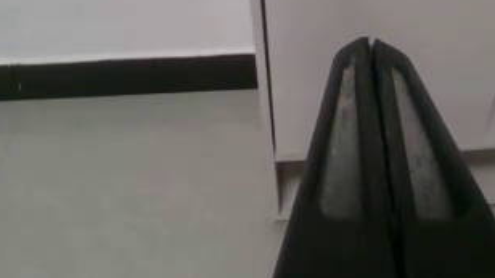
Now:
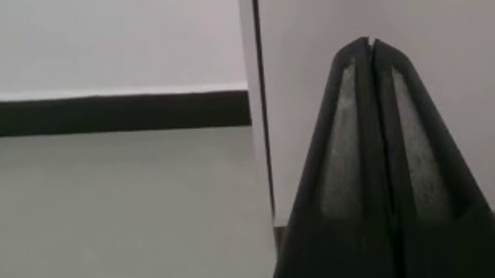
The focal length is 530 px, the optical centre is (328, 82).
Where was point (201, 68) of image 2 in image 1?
[207, 32]
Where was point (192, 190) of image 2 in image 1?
[200, 144]
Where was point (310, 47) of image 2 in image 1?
out of view
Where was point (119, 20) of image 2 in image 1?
out of view
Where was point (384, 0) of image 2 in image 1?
out of view
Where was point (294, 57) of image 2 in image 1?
out of view
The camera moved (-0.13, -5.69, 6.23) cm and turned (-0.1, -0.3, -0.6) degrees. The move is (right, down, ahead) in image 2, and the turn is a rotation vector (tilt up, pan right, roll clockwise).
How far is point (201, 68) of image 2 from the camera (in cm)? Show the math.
Same point in image 1: (207, 32)
Lens distortion: small
With the camera's turn undone = (207, 32) rotated by (0.1, 0.3, 0.6) degrees = (210, 30)
Disparity in y = 30 - 68 = -38 px
Pixels from centre = 30 - 82 = -52 px
Depth = (focal length * move down - pixels from centre * move ahead) / disparity = (530 * (-5.69) - (-52) * 6.23) / (-38) = (-3015.7 - (-323.96)) / (-38) = -2691.74 / (-38) = 70.8 cm
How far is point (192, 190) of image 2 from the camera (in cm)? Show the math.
Same point in image 1: (200, 144)
Lens distortion: small
With the camera's turn undone = (200, 144) rotated by (0.1, 0.3, 0.6) degrees = (202, 142)
Disparity in y = 142 - 190 = -48 px
Pixels from centre = 142 - 82 = 60 px
Depth = (focal length * move down - pixels from centre * move ahead) / disparity = (530 * (-5.69) - 60 * 6.23) / (-48) = (-3015.7 - 373.8) / (-48) = -3389.5 / (-48) = 70.6 cm
